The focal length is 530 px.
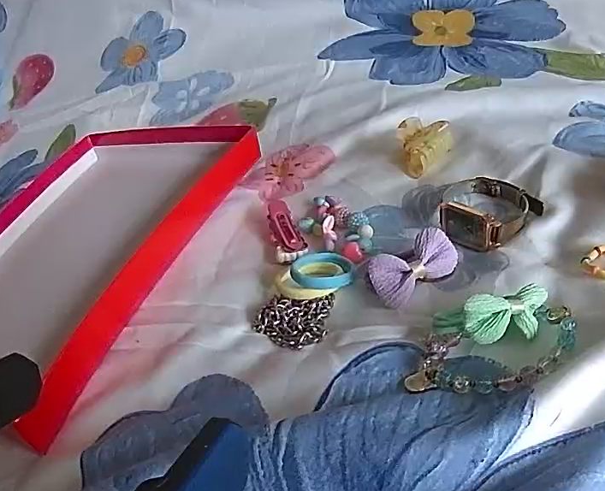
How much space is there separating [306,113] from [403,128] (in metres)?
0.145

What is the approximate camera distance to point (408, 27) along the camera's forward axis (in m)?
0.594

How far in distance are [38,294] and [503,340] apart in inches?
12.72

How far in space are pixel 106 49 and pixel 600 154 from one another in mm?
692

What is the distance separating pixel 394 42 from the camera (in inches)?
23.09

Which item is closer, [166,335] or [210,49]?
[166,335]

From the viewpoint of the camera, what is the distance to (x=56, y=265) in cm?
38.3

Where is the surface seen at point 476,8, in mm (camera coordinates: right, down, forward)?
(197, -298, 580)

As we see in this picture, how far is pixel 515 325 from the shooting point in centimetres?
22.7

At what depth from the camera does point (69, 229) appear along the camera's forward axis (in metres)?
0.419

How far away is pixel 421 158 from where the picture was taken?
0.362 metres

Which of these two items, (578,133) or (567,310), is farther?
(578,133)

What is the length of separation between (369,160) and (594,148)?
168 millimetres

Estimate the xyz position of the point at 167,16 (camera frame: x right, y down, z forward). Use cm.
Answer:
(-21.1, -31.9, 69.0)

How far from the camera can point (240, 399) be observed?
232 mm

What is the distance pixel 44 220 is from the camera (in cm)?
44.5

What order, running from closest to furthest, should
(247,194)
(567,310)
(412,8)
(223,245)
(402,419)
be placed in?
(402,419)
(567,310)
(223,245)
(247,194)
(412,8)

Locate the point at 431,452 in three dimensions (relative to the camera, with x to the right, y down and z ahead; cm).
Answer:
(4.2, 7.2, 16.8)

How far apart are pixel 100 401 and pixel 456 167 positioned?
276mm

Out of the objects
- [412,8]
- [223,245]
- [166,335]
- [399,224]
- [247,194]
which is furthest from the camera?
[412,8]

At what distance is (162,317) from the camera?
300 mm

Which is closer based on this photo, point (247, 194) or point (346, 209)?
point (346, 209)
